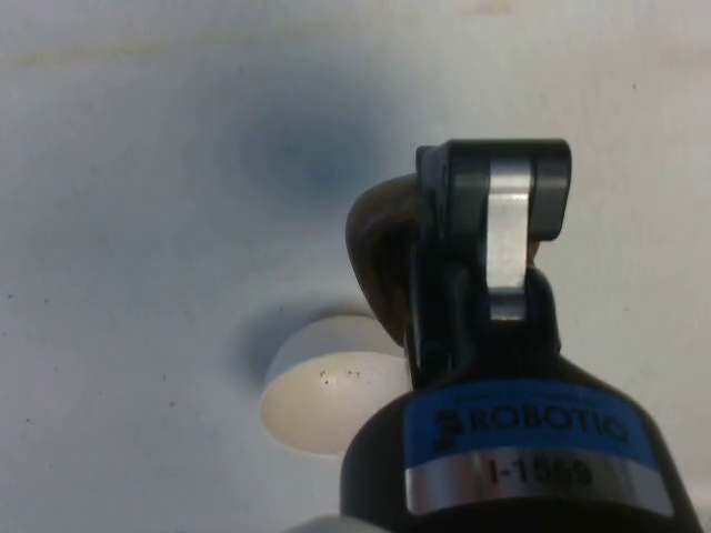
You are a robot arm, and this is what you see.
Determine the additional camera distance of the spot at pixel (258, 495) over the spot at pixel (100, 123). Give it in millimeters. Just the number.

278

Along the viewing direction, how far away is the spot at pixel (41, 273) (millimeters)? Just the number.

410

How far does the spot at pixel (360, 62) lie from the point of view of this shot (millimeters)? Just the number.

332

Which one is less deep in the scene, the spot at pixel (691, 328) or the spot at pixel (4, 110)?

spot at pixel (4, 110)

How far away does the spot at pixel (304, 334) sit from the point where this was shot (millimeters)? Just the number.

430

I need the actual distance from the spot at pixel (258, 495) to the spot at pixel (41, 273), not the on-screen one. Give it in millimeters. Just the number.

309

